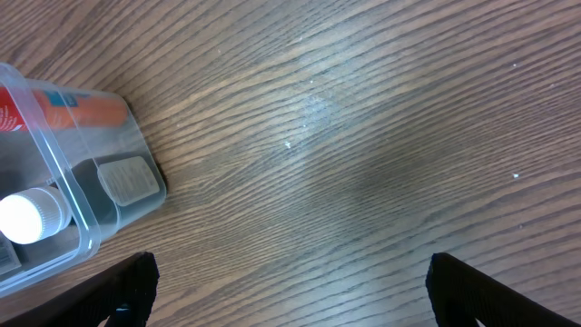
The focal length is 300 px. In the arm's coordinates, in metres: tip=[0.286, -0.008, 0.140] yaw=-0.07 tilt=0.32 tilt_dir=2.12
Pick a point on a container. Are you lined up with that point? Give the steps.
Container: at (73, 149)
Where the gripper would land: (323, 173)
Offset right in the picture ≈ -0.158 m
Offset up in the picture ≈ 0.024 m
Picture right, in the arm's axes = (cos(yaw), sin(yaw)) = (cos(-0.07), sin(-0.07)) = (0.998, -0.070)
Picture up, in the arm's axes = (-sin(yaw), cos(yaw)) = (0.070, 0.998)
Move = offset right × picture right + offset up × picture up = -0.158 × (0.998, -0.070) + 0.024 × (0.070, 0.998) = (-0.156, 0.035) m
Goal = tip + move = (0.286, -0.008) + (-0.156, 0.035) = (0.130, 0.027) m
Length of the move = √((-0.156)² + 0.035²) = 0.160 m
Lined up (within 0.02 m)? 0.160 ≥ 0.02, so no
